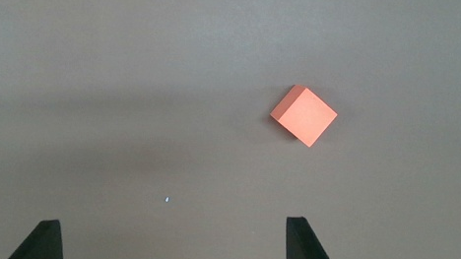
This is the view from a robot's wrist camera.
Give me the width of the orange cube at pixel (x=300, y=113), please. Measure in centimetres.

7.1 centimetres.

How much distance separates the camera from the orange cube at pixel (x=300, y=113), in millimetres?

526 millimetres.

